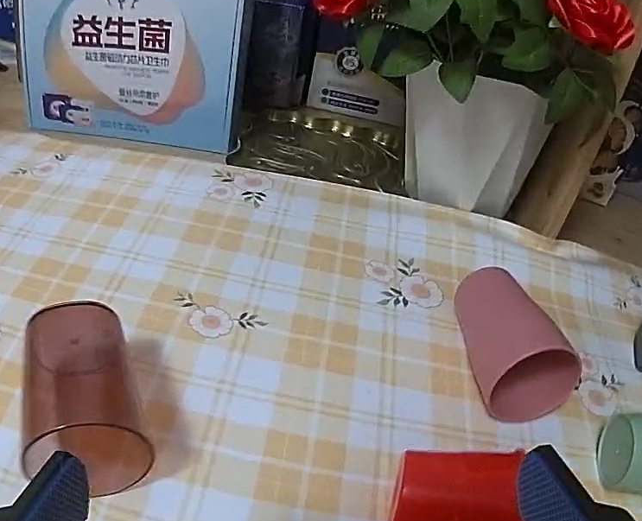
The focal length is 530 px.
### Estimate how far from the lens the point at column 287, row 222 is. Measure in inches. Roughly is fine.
19 in

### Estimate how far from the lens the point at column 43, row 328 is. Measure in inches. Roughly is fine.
10 in

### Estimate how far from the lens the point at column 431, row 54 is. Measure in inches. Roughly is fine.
17 in

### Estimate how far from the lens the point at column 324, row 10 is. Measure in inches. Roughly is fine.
17 in

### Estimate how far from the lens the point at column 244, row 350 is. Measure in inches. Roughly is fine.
14 in

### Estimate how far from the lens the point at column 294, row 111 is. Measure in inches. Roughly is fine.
29 in

